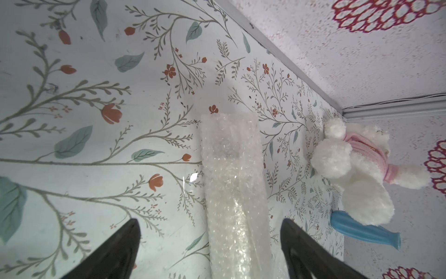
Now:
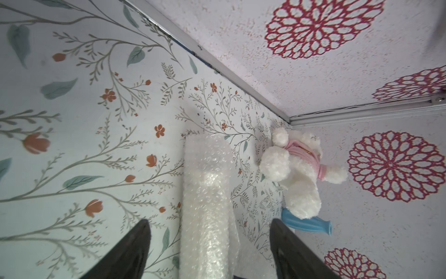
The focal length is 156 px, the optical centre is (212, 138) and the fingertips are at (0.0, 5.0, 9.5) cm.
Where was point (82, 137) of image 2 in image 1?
[147, 111]
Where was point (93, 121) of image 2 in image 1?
[156, 96]
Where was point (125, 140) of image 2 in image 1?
[183, 118]
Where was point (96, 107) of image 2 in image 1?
[159, 83]
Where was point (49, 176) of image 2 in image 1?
[121, 146]
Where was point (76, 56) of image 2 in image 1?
[143, 30]
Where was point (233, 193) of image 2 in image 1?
[282, 186]
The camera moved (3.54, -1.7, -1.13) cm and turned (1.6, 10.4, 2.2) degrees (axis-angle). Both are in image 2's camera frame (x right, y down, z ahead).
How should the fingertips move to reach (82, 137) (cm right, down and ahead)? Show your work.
In image 1: (147, 111)
Lens distortion: small
Corrected for the turn = (147, 111) rotated by (-1.6, -10.4, -2.2) degrees = (110, 116)
Parallax in x = 110 − 82 = 28 px
Pixels from centre = 110 − 212 = -102 px
Depth = (focal length × move right − pixels from centre × move ahead) ÷ parallax = (156 × 3.54 − (-102) × (-1.13)) ÷ 28 = (552.24 − 115.26) ÷ 28 = 436.98 ÷ 28 = 15.6 cm
Right of the camera = (x − centre x) × depth ÷ focal length = (82 − 212) × 15.6 ÷ 156 = -13.0 cm
Down from the camera = (y − centre y) × depth ÷ focal length = (137 − 138) × 15.6 ÷ 156 = -0.1 cm
From the fingertips = (right, down, depth) − fingertips = (-13.0, -0.1, 15.6) − (0.0, 5.0, 9.5) = (-13.0, -5.1, 6.1) cm
If I closed now, would that point be between the fingertips? no
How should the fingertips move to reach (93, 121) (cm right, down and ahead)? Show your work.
In image 1: (156, 96)
Lens distortion: small
Corrected for the turn = (156, 96) rotated by (-1.6, -10.4, -2.2) degrees = (120, 100)
Parallax in x = 120 − 93 = 27 px
Pixels from centre = 120 − 212 = -92 px
Depth = (focal length × move right − pixels from centre × move ahead) ÷ parallax = (156 × 3.54 − (-92) × (-1.13)) ÷ 27 = (552.24 − 103.96) ÷ 27 = 448.28 ÷ 27 = 16.6 cm
Right of the camera = (x − centre x) × depth ÷ focal length = (93 − 212) × 16.6 ÷ 156 = -12.7 cm
Down from the camera = (y − centre y) × depth ÷ focal length = (121 − 138) × 16.6 ÷ 156 = -1.8 cm
From the fingertips = (right, down, depth) − fingertips = (-12.7, -1.8, 16.6) − (0.0, 5.0, 9.5) = (-12.7, -6.8, 7.1) cm
If I closed now, would that point be between the fingertips? no
